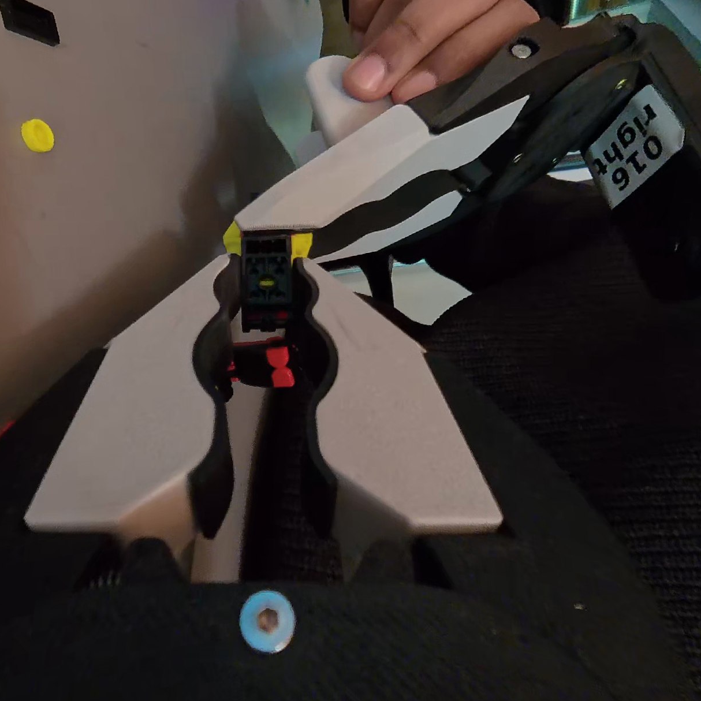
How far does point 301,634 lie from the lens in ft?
0.174

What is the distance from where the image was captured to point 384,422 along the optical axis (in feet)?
0.271

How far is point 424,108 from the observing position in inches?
5.55

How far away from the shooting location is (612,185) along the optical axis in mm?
209

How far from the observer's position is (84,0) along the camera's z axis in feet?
0.393

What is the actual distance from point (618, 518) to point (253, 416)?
170 mm

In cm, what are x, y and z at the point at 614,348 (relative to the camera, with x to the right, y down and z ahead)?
(14.3, -0.4, 29.1)

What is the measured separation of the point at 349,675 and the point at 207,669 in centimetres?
1.4

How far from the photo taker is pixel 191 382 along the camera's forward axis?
8.3 centimetres

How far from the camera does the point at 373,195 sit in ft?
0.493

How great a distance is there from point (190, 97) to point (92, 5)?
0.062 meters

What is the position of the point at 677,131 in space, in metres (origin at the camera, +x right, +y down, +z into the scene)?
(0.112, -0.079, 0.179)

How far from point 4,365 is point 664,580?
0.255m

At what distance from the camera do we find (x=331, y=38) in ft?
11.254

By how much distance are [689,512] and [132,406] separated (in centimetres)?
24.6

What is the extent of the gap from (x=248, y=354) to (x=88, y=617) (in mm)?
131

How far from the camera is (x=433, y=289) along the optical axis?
2365mm

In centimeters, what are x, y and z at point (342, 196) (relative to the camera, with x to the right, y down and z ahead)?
(-0.4, -4.9, 14.3)
